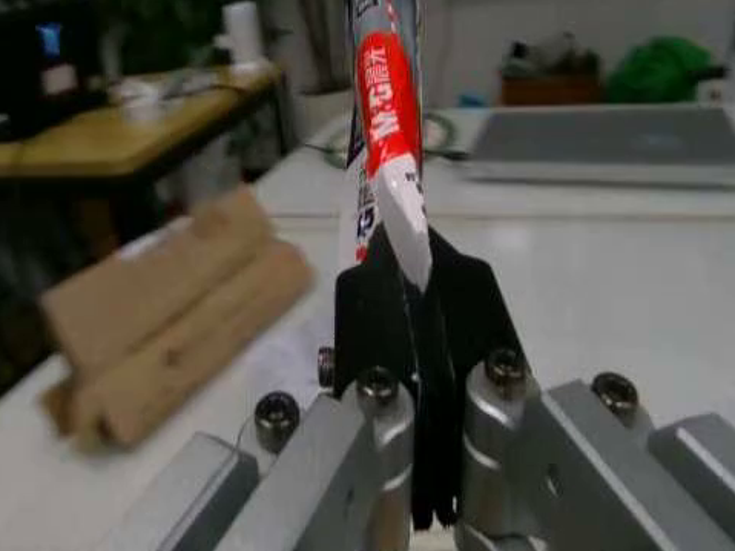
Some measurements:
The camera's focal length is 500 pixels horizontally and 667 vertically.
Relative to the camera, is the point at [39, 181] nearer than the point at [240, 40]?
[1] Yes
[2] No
1
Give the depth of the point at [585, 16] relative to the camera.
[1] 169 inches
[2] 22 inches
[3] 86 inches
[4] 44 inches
3
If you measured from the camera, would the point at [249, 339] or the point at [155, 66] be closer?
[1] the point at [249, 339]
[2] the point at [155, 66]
1
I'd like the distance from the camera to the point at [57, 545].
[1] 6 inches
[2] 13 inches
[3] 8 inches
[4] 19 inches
2
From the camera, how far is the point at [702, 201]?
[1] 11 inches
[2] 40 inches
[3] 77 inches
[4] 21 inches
4
